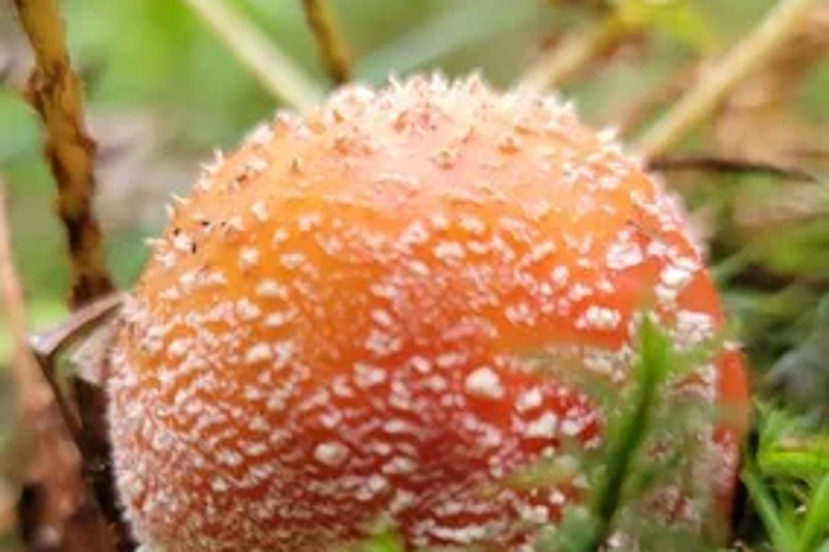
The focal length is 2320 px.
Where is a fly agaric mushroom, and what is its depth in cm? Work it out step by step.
Position in the image: (395, 346)
Endpoints: (121, 480), (675, 205)
Span in the image = √((675 − 121)² + (480 − 205)²) = 618 px
True span ≈ 6.0 cm
Depth = focal length × true span / span in the image = 2320 × 6.0 / 618 = 22.5 cm
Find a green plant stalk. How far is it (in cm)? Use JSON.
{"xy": [599, 524], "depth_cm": 19.9}
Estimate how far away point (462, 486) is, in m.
0.221
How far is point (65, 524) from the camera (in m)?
0.264
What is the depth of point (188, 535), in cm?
22.9
